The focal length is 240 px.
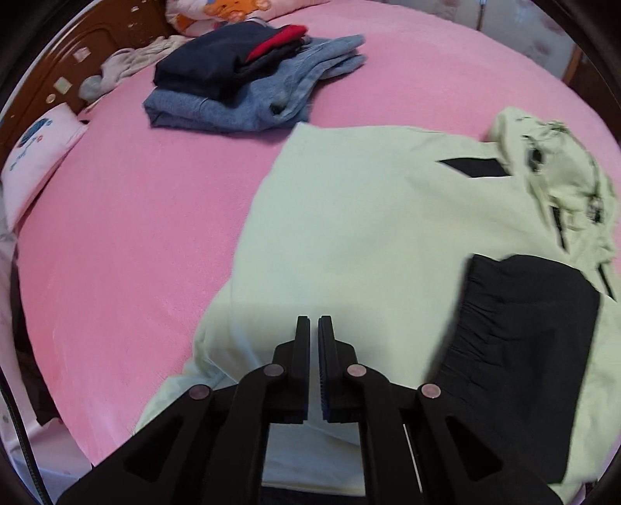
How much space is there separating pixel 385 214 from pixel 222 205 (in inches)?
5.39

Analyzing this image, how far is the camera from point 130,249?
0.200 m

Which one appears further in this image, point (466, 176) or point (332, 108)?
point (332, 108)

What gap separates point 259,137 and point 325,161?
0.090 m

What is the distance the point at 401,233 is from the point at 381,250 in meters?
0.020

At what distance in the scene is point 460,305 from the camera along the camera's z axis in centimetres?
13.8

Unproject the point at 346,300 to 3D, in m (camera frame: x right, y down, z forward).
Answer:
(0.023, 0.023, 0.146)

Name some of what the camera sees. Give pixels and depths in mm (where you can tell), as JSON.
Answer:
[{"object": "pink bed", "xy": [136, 233], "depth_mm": 206}, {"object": "black elastic cuff", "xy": [477, 311], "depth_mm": 127}, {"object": "hood", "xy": [551, 171]}, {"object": "pale green hooded jacket", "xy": [349, 233], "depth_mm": 162}, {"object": "light-green jacket", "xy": [369, 233], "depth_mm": 160}]

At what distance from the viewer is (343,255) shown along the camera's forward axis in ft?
0.516

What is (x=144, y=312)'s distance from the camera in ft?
0.577

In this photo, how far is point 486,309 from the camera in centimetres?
12.6

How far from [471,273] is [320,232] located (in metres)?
0.111

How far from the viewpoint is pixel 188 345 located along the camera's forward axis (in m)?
0.160

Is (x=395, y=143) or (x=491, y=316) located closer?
(x=491, y=316)

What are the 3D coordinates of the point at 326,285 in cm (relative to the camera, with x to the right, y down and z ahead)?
(1.1, 1.4, 15.1)

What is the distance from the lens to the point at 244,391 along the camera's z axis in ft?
0.212

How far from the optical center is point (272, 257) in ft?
0.524

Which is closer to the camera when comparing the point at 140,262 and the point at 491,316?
the point at 491,316
